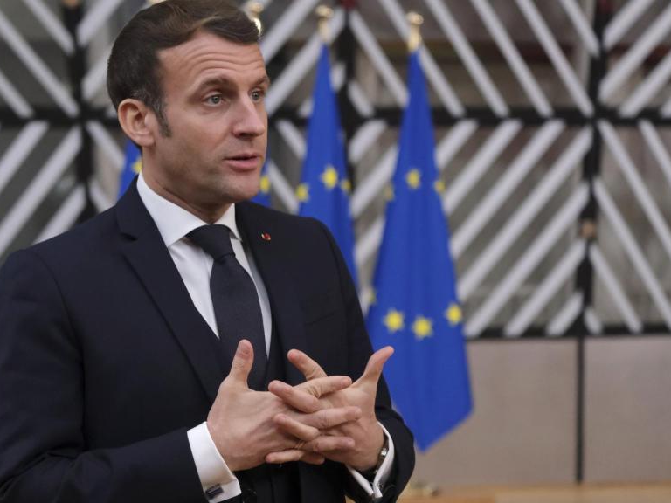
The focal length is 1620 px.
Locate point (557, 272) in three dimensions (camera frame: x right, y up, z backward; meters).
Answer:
(1.07, -0.10, -7.81)

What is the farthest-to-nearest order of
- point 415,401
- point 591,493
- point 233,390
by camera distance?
point 591,493, point 415,401, point 233,390

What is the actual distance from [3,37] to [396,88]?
180cm

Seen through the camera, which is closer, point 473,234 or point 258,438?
point 258,438

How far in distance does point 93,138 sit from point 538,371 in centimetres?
238

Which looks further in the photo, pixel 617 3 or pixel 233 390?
pixel 617 3

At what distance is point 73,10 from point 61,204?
34.7 inches

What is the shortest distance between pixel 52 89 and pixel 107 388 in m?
5.36

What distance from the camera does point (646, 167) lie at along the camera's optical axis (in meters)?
7.83

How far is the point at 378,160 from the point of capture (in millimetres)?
7604

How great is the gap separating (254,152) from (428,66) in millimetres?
5372

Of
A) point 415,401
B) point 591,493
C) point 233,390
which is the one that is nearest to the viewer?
point 233,390

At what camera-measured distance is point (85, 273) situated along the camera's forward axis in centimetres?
214

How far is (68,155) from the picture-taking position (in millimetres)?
7314

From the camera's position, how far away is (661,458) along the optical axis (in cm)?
800

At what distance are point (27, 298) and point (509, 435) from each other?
5911mm

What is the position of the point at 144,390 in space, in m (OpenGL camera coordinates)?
(-0.24, -0.18, -2.07)

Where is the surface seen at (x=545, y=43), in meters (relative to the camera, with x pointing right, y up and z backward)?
(0.99, 0.98, -7.64)

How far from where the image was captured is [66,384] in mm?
2042

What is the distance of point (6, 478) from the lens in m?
1.99

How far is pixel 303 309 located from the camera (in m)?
2.35

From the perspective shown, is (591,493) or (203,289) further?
(591,493)

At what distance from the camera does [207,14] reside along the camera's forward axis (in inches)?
88.4
